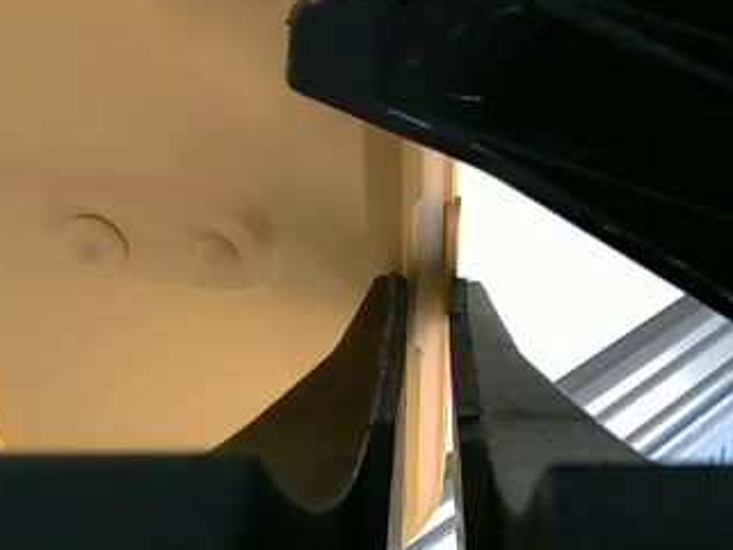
Query: distance from camera to pixel (453, 348)? Tell me briefly.
Result: About 0.106 metres from the camera.
Query: Pixel (316, 341) is how far from pixel (590, 12)? Tell me briefly.
Result: About 0.088 metres.
Query: Which has more distance from the camera: pixel (250, 179) or pixel (590, 12)? Tell me briefly.
Result: Pixel (250, 179), I'd say.
Query: camera to pixel (649, 521) distance pls
Tell me briefly.
Result: Somewhere near 0.033 metres.
Query: distance from camera to pixel (332, 441)? Tell me briefly.
Result: About 0.080 metres from the camera.
Query: What distance separates pixel (316, 341) from the camera? Tell me briefly.
Result: About 0.161 metres from the camera.
Query: Tell me the distance from the viewpoint to pixel (197, 12). Tell me briefly.
Result: About 0.127 metres from the camera.
